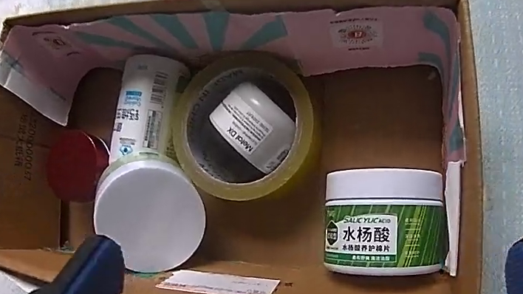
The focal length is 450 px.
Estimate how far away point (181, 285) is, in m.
0.24
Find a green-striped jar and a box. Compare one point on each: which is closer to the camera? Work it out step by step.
Green-striped jar: pixel (385, 216), depth ≈ 22.7 cm
Box: pixel (382, 116), depth ≈ 30.5 cm
Depths: 22.7 < 30.5
Closer: green-striped jar
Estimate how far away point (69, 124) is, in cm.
34.8
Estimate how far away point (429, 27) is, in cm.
24.7
